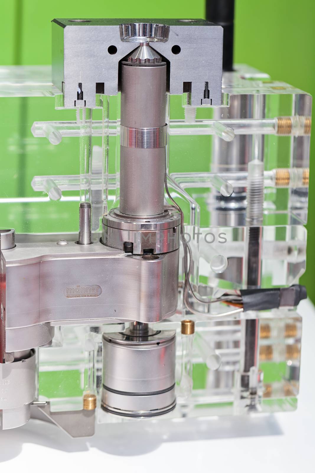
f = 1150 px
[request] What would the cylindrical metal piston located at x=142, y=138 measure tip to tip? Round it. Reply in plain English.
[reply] Around 9 centimetres long.
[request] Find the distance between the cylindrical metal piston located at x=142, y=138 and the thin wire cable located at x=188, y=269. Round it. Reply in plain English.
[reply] 10 centimetres
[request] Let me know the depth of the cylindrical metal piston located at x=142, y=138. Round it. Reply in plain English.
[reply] The camera is 66 centimetres from the cylindrical metal piston located at x=142, y=138.
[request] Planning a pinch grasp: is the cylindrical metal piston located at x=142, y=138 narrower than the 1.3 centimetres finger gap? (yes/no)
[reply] no
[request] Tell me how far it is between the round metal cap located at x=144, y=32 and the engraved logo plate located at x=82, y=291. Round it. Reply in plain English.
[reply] 15 centimetres
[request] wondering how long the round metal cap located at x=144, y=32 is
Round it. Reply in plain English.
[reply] around 3 centimetres
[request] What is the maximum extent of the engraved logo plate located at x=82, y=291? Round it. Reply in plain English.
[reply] Looks like 2 centimetres.
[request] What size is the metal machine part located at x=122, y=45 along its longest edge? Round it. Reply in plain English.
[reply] 10 centimetres.
